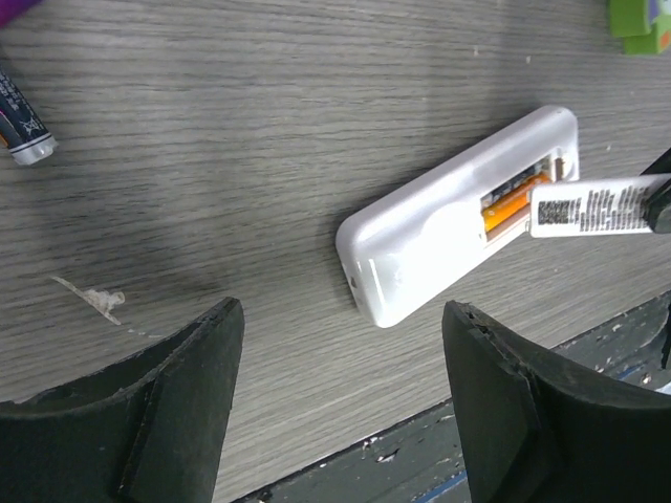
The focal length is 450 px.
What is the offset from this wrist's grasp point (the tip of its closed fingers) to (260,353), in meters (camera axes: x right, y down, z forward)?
(-0.033, 0.020, 0.023)

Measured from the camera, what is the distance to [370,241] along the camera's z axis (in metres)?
0.163

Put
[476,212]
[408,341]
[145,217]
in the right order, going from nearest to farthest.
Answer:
1. [145,217]
2. [476,212]
3. [408,341]

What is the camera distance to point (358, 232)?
163 mm

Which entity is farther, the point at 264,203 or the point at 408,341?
the point at 408,341

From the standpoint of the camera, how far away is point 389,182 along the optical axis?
181 millimetres

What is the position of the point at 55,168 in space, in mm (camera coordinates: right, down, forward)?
(-74, -22, 122)

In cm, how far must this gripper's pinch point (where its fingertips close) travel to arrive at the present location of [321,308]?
3.4

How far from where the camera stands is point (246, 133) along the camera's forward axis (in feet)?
0.478

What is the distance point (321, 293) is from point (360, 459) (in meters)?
0.096

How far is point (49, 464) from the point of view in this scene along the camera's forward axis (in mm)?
54

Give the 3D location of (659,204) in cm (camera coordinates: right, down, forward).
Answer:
(10.8, -1.6, 14.4)

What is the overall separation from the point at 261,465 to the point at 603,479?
158 millimetres

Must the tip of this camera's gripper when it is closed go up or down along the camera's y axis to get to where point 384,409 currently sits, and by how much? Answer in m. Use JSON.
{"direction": "down", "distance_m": 0.058}

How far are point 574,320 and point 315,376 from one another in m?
0.199

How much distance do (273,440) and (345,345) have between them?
0.161ft

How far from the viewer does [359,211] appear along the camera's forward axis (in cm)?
17.2

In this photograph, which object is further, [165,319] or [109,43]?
[165,319]

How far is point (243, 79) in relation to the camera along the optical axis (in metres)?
0.140

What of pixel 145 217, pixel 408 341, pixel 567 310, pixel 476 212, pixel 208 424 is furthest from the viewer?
pixel 567 310

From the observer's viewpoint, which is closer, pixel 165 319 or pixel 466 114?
pixel 165 319

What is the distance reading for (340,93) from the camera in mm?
158

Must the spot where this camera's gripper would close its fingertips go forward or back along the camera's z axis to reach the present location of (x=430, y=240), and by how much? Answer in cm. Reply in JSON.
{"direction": "forward", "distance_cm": 2.3}

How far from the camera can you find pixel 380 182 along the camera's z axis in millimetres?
178

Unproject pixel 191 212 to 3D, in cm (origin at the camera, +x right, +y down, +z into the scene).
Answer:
(-4.5, -1.2, 14.4)

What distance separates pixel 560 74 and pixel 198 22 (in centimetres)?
17.3

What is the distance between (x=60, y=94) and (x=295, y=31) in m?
0.069
